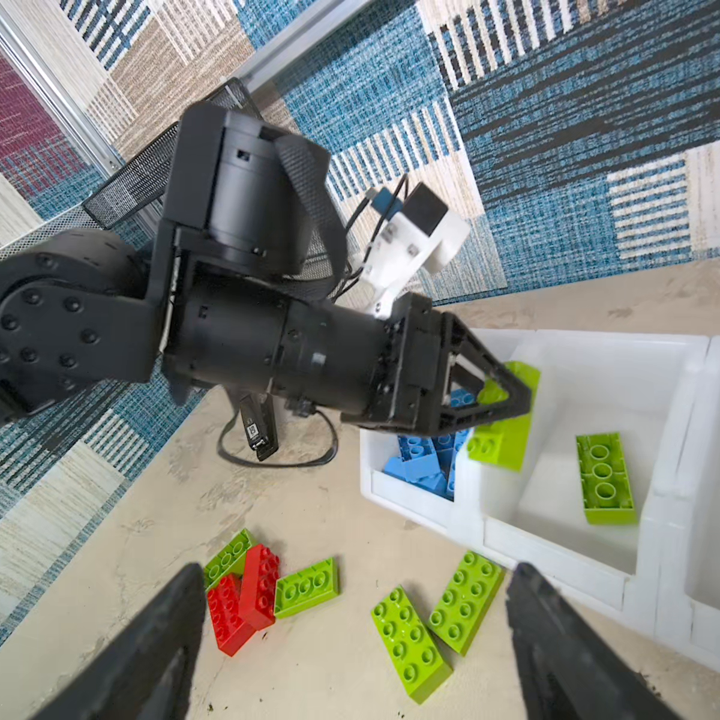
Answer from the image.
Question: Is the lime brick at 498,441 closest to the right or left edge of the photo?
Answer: right

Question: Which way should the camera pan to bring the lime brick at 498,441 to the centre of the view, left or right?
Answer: right

